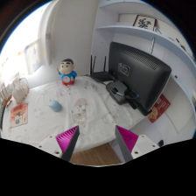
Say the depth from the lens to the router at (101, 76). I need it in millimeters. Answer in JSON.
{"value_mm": 710}

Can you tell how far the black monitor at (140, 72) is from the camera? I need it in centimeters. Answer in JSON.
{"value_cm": 33.6}

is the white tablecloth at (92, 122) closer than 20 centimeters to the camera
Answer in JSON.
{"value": false}

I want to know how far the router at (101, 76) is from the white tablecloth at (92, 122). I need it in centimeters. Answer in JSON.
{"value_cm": 46.3}

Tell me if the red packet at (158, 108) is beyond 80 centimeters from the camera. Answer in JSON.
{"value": false}

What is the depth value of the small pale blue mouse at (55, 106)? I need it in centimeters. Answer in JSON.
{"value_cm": 39.9}

